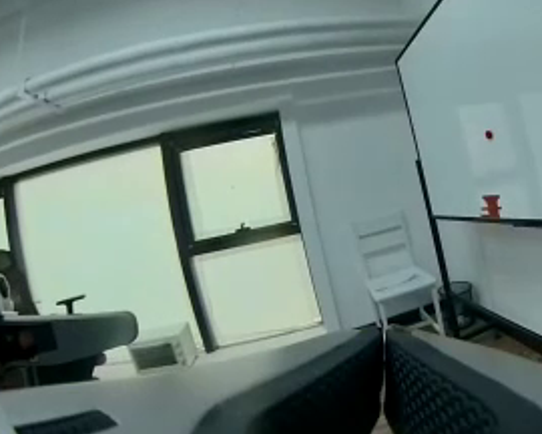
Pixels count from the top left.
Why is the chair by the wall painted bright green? The chair by the wall is white, not green.
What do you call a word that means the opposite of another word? It is called an antonym.
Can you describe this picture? A tilted view from a gripper shows a pale room with large bright windows, a white chair against the wall, a whiteboard with small red items on it, and a desk at the left.
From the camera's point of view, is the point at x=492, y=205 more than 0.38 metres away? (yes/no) yes
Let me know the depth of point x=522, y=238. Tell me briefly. 1.10 metres.
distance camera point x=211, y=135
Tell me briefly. 2.41 metres, roughly.
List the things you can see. windows, pipes, chair, whiteboard, small red items, desk, gripper fingers
